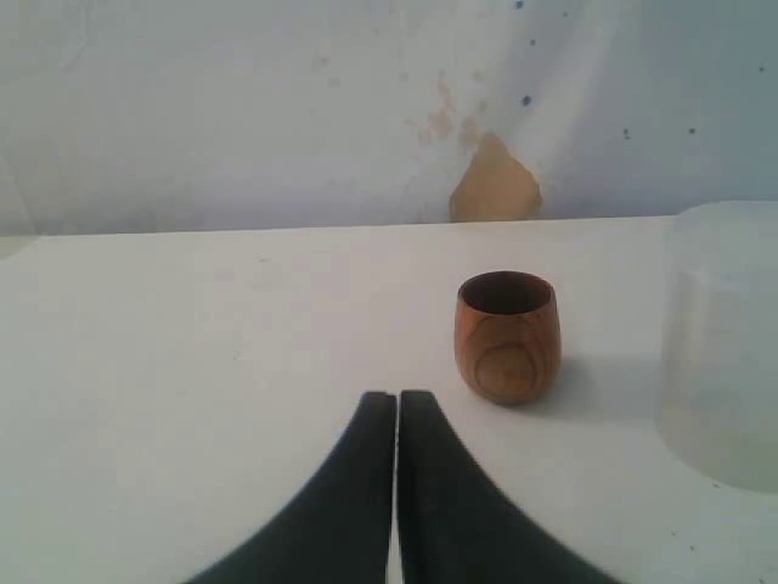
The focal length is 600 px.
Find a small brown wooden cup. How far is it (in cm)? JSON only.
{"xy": [506, 329], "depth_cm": 38.7}
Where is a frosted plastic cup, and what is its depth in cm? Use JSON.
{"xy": [720, 392], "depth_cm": 41.3}
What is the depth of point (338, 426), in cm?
41.7
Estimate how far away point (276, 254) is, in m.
0.713
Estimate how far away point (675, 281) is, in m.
0.566
